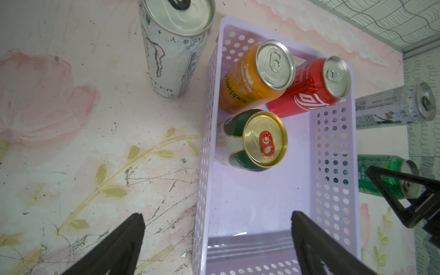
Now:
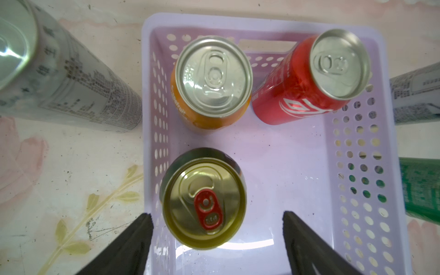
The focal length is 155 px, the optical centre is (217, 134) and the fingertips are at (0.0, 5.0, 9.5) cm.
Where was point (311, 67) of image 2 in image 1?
[323, 74]
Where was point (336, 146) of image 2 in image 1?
[317, 140]
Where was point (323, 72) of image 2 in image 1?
[329, 79]
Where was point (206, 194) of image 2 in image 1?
[266, 134]
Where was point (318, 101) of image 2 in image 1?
[322, 97]
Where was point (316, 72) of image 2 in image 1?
[325, 78]
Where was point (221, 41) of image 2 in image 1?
[279, 45]
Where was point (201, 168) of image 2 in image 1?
[264, 118]
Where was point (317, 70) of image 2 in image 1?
[326, 77]
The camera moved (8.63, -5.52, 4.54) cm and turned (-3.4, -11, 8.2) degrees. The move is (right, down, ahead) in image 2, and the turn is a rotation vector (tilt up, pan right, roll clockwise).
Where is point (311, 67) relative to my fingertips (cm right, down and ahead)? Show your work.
Match in image 1: (323, 74)
Lens distortion: small
Corrected for the turn = (323, 74) rotated by (3.4, 11, -8.2) degrees = (365, 32)
Parallax in x = 365 − 311 = 54 px
Pixels from centre = 365 − 217 = 148 px
Depth = (focal length × move right − pixels from centre × move ahead) / parallax = (155 × 8.63 − 148 × 4.54) / 54 = (1337.65 − 671.92) / 54 = 665.73 / 54 = 12.3 cm
Right of the camera ≈ 7.5 cm
Down from the camera ≈ -5.0 cm
Offset = (right, down, depth) − fingertips = (7.5, -5.0, 12.3) − (0.0, 5.0, 9.5) = (7.5, -10.0, 2.8) cm
Between the fingers? no
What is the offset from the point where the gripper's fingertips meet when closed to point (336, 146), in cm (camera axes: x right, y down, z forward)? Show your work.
Match in image 1: (317, 140)
Lens distortion: small
Corrected for the turn = (317, 140) rotated by (3.4, 11, -8.2) degrees = (365, 112)
Parallax in y = 112 − 146 = -34 px
Pixels from centre = 112 − 134 = -22 px
Depth = (focal length × move down − pixels from centre × move ahead) / parallax = (155 × (-5.52) − (-22) × 4.54) / (-34) = (-855.6 − (-99.88)) / (-34) = -755.72 / (-34) = 22.2 cm
Right of the camera ≈ 17.3 cm
Down from the camera ≈ 1.6 cm
Offset = (right, down, depth) − fingertips = (17.3, 1.6, 22.2) − (0.0, 5.0, 9.5) = (17.3, -3.4, 12.7) cm
Between the fingers? no
